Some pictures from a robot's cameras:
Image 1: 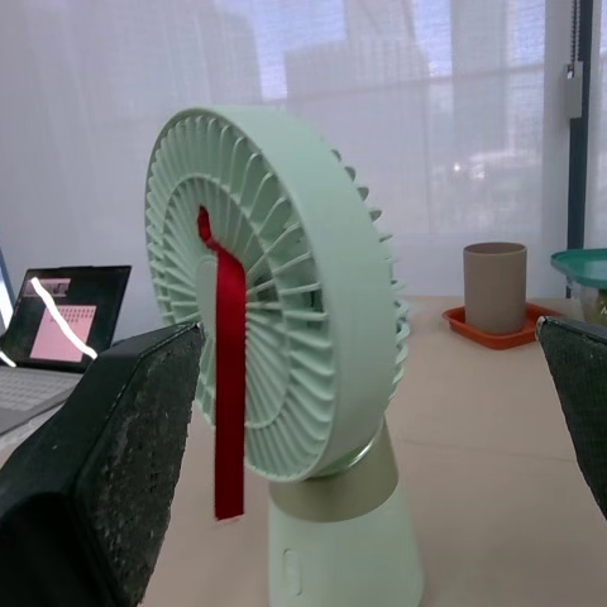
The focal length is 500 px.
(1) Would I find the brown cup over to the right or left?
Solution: right
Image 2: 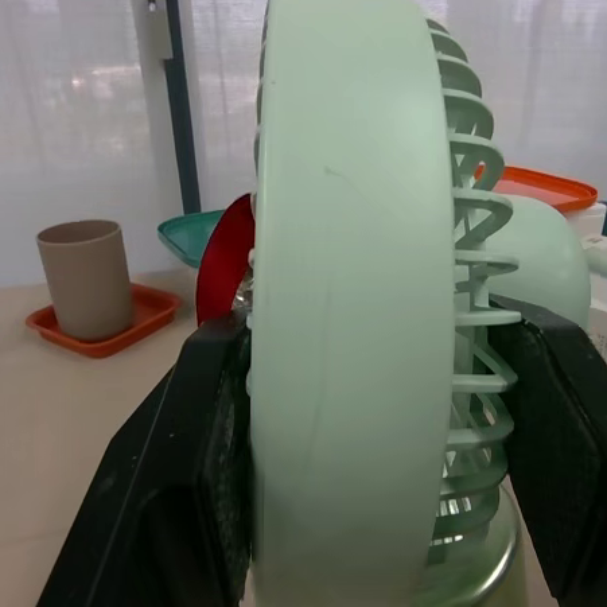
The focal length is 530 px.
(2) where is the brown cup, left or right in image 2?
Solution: left
